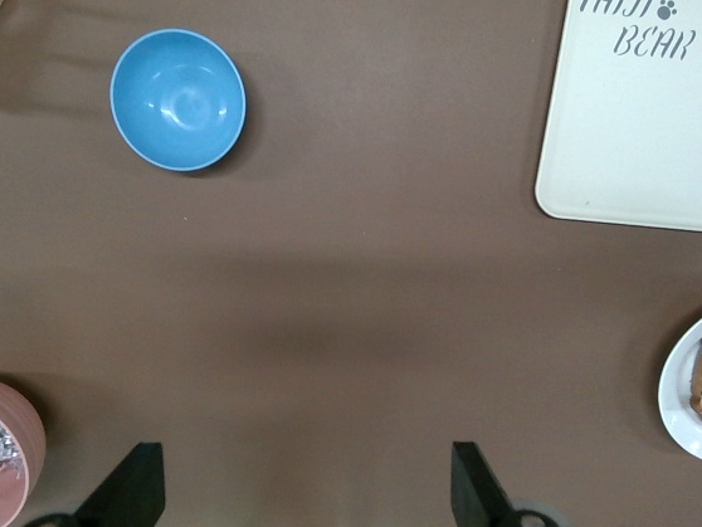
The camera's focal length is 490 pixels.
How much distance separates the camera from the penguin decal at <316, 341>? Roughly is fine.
I'd need a view that shows the penguin decal, and this one doesn't.
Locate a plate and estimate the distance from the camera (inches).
<682, 401>, 24 inches
